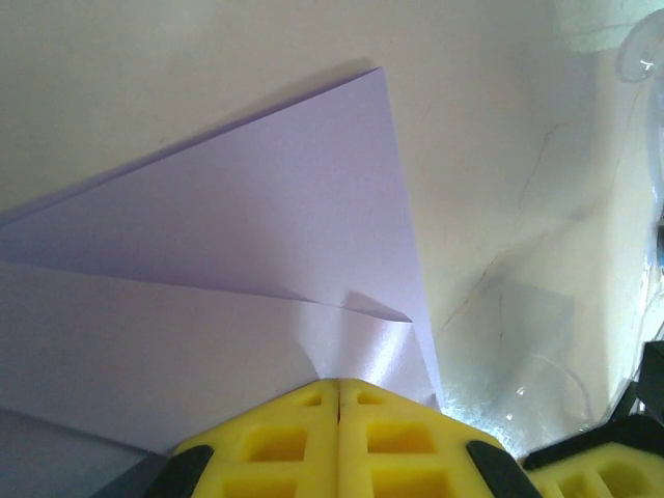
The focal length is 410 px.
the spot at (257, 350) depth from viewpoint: 0.079 metres
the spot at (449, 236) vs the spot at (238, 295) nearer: the spot at (238, 295)
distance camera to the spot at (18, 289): 0.051 metres
